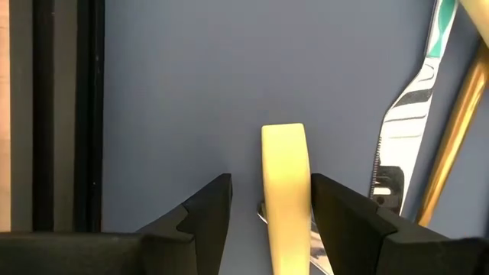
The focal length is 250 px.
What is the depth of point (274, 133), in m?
0.101
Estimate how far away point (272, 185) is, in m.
0.098
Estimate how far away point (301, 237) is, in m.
0.102
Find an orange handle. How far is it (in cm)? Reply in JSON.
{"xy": [452, 130], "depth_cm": 11.6}
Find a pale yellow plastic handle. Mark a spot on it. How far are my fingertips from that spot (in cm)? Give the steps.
Where the fingertips would meet: pixel (269, 183), depth ~ 11.0 cm
Pale yellow plastic handle: pixel (286, 191), depth ~ 9.9 cm
Forward = object depth - fingertip depth = 9.9 - 11.0 = -1.1 cm
Right of the fingertips ~ 0.6 cm
Down from the fingertips ~ 0.1 cm
Distance = sqrt(forward**2 + right**2 + down**2) = sqrt((-1.1)**2 + 0.6**2 + 0.1**2) = 1.3 cm
